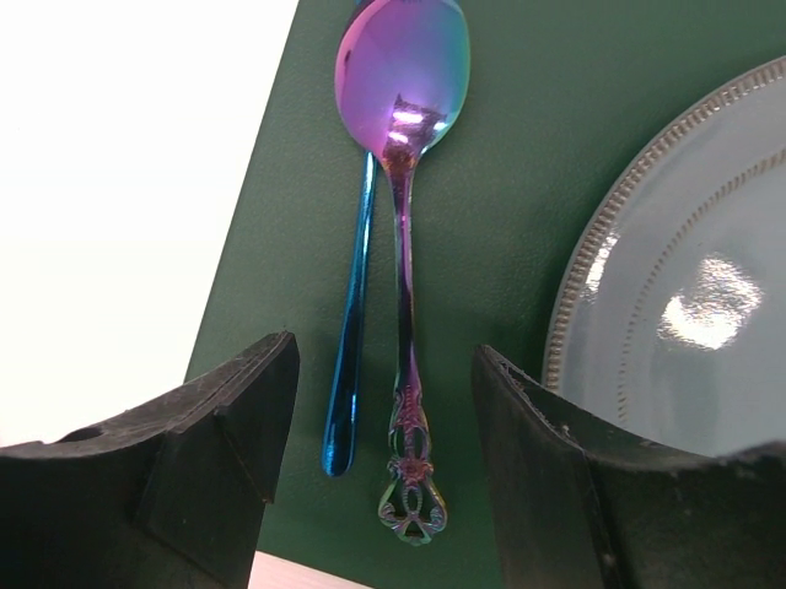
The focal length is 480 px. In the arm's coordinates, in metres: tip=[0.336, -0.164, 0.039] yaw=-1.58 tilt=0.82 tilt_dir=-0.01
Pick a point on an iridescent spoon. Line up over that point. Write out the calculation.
Iridescent spoon: pixel (402, 64)
Spot straight below the gripper: (386, 338)
Error right in the picture ≈ 0.005 m
Error up in the picture ≈ 0.090 m
Picture right, in the arm's axes = (cos(yaw), sin(yaw)) = (cos(-1.58), sin(-1.58)) = (-0.009, -1.000)
Picture up, in the arm's axes = (-sin(yaw), cos(yaw)) = (1.000, -0.009)
Move = error right × picture right + error up × picture up = 0.005 × (-0.009, -1.000) + 0.090 × (1.000, -0.009) = (0.090, -0.006) m
Goal = tip + move = (0.336, -0.164) + (0.090, -0.006) = (0.426, -0.170) m
Length of the move = √(0.090² + (-0.006)²) = 0.090 m
Lined up before the move (within 0.02 m)? 0.090 ≥ 0.02, so no
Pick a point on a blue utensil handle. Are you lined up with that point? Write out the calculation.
Blue utensil handle: pixel (342, 410)
Spot straight below the gripper: (386, 338)
Error right in the picture ≈ -0.016 m
Error up in the picture ≈ -0.027 m
Picture right, in the arm's axes = (cos(yaw), sin(yaw)) = (cos(-1.58), sin(-1.58)) = (-0.009, -1.000)
Picture up, in the arm's axes = (-sin(yaw), cos(yaw)) = (1.000, -0.009)
Move = error right × picture right + error up × picture up = -0.016 × (-0.009, -1.000) + (-0.027) × (1.000, -0.009) = (-0.027, 0.016) m
Goal = tip + move = (0.336, -0.164) + (-0.027, 0.016) = (0.309, -0.148) m
Length of the move = √((-0.027)² + 0.016²) = 0.031 m
Lined up (within 0.02 m)? 0.031 ≥ 0.02, so no
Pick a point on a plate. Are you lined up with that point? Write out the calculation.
Plate: pixel (667, 346)
Spot straight below the gripper: (386, 338)
Error right in the picture ≈ 0.098 m
Error up in the picture ≈ -0.001 m
Picture right, in the arm's axes = (cos(yaw), sin(yaw)) = (cos(-1.58), sin(-1.58)) = (-0.009, -1.000)
Picture up, in the arm's axes = (-sin(yaw), cos(yaw)) = (1.000, -0.009)
Move = error right × picture right + error up × picture up = 0.098 × (-0.009, -1.000) + (-0.001) × (1.000, -0.009) = (-0.002, -0.098) m
Goal = tip + move = (0.336, -0.164) + (-0.002, -0.098) = (0.334, -0.262) m
Length of the move = √((-0.002)² + (-0.098)²) = 0.098 m
Lined up (within 0.02 m)? 0.098 ≥ 0.02, so no
